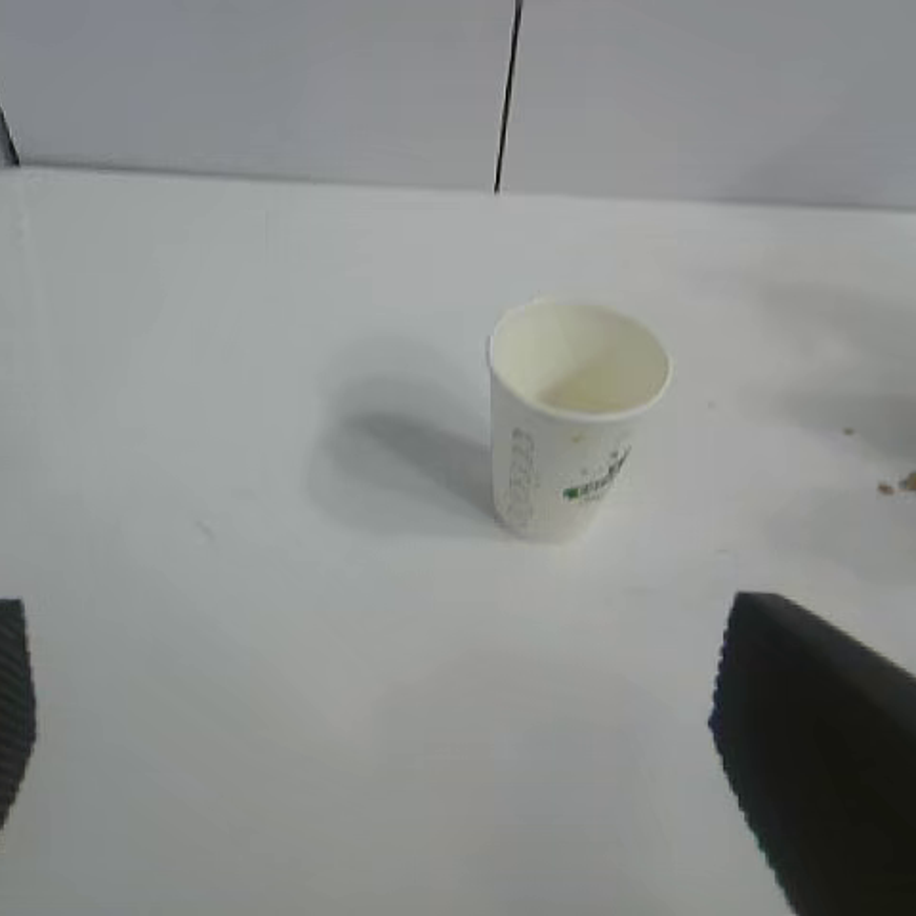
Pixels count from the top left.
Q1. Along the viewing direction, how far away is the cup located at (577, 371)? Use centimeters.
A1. Around 50.7 centimeters.

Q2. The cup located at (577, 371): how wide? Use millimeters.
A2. Around 70 millimeters.

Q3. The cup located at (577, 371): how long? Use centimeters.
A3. Around 12.1 centimeters.

